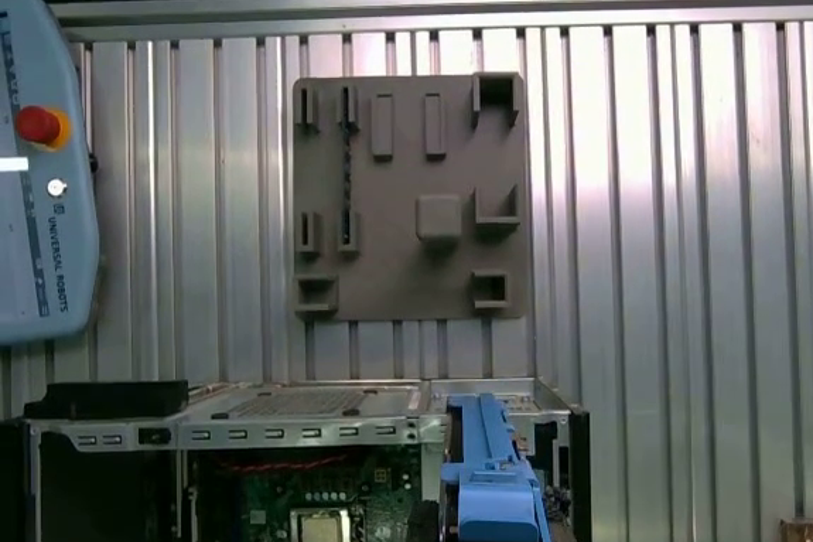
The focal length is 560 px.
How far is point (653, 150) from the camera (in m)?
0.505
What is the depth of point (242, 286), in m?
0.502
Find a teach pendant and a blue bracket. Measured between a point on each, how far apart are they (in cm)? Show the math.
Teach pendant: pixel (43, 162), depth ~ 46.4 cm
Blue bracket: pixel (488, 493), depth ~ 12.6 cm
Gap across the image ~ 38.5 cm
Depth gap = 46.4 - 12.6 = 33.8 cm
Total distance = sqrt(gap across the image**2 + depth gap**2) = sqrt(38.5**2 + 33.8**2) = 51.2 cm
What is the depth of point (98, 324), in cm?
50.2
